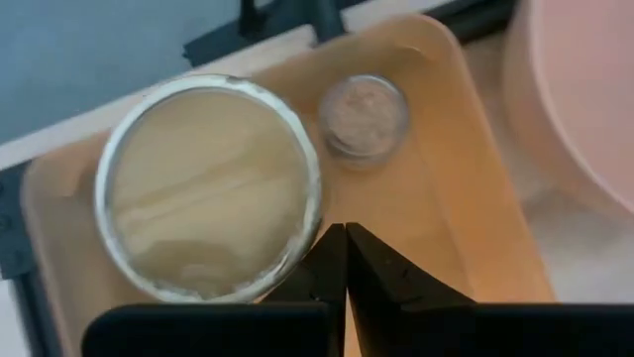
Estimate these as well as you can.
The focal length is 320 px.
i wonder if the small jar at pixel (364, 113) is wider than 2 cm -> Yes
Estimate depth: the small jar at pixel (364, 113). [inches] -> 5.2 in
